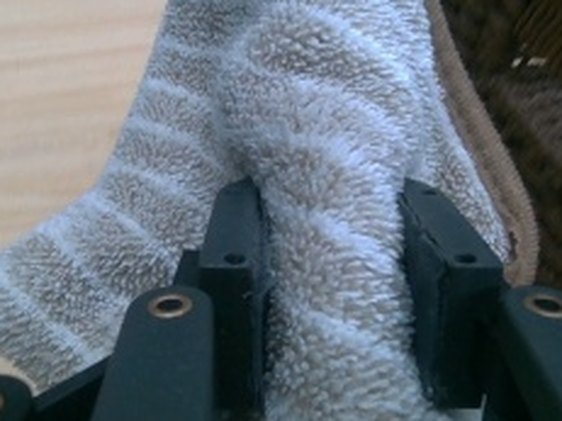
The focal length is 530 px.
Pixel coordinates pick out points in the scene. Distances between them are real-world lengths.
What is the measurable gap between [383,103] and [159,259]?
61 mm

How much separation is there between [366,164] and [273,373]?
39 mm

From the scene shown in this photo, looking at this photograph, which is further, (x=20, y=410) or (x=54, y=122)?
(x=54, y=122)

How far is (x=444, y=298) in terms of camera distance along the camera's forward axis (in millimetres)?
80

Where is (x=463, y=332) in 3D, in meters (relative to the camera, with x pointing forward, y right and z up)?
(0.080, 0.027, -0.018)

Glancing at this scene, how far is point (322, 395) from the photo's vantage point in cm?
8.3

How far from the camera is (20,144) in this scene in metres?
0.26

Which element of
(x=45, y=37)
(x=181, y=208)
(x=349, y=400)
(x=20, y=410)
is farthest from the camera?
(x=45, y=37)

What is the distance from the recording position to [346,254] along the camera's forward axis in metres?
0.09

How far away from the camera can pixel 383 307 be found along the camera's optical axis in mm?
86

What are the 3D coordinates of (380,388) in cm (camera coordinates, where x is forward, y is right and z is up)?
(8.3, 1.5, -2.7)

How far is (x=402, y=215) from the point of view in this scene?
9.4cm

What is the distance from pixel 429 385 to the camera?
0.08 m

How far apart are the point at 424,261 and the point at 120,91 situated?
24.5cm

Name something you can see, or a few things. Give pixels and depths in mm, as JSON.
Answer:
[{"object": "towel", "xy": [302, 83], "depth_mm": 97}]

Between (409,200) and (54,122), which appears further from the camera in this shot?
(54,122)

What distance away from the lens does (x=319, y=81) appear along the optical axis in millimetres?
97
